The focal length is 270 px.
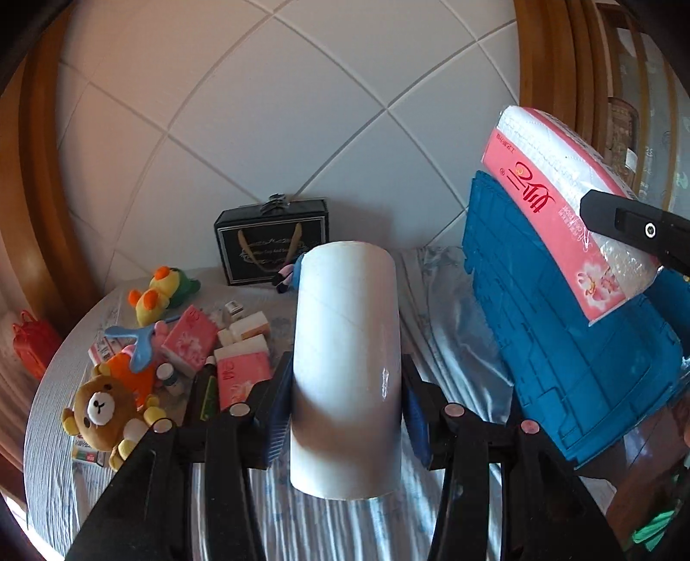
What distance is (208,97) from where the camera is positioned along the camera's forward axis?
1.544 feet

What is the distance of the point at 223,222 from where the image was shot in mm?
569

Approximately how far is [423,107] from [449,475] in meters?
0.795

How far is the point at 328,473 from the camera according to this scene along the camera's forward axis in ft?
0.257

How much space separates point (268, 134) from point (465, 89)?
1.926ft

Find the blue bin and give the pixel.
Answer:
(574,345)

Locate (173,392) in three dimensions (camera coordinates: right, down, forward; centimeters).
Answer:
(-31.0, 18.2, 38.3)

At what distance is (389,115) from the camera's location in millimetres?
592

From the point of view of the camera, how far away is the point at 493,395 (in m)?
0.379

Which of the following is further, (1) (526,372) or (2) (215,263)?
(2) (215,263)

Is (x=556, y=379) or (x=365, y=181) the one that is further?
(x=365, y=181)

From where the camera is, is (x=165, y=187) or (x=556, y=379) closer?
(x=556, y=379)

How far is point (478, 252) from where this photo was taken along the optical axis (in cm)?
50.6

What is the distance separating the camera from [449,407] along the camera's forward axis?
0.075m

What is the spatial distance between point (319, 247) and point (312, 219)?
51.1cm

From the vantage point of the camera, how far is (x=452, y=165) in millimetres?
700

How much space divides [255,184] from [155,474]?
71.0cm

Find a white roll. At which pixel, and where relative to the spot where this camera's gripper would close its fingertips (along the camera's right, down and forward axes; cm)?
[345, 367], offset (0.1, -0.8, -3.9)

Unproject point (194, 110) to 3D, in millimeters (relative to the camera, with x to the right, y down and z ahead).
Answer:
(-384, -465, 480)
